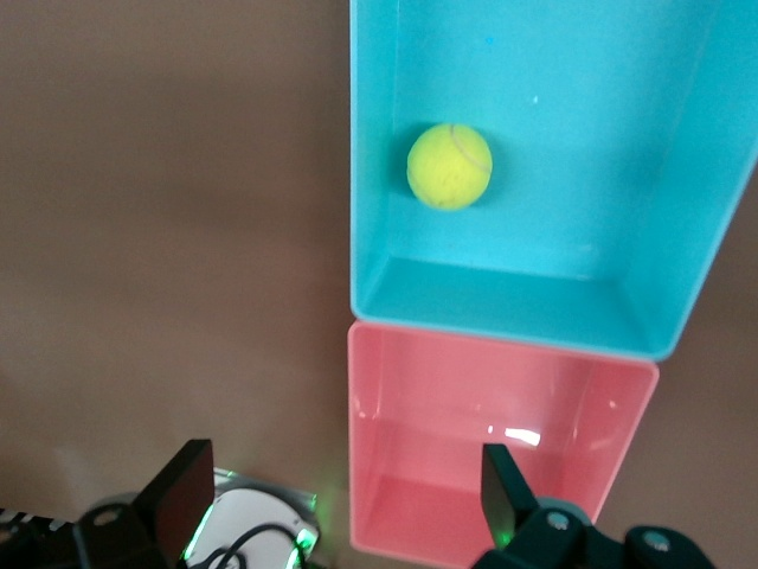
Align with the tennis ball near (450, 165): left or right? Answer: Right
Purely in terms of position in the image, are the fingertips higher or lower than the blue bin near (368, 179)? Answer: Lower
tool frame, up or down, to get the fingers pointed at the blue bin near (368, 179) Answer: Up
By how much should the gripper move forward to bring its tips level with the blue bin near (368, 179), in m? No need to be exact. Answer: ~0.19 m
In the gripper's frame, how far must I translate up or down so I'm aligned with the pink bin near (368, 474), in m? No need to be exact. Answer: 0.20 m down
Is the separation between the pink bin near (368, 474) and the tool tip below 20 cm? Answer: Nope
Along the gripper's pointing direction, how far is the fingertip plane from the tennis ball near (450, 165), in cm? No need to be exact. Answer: ~18 cm
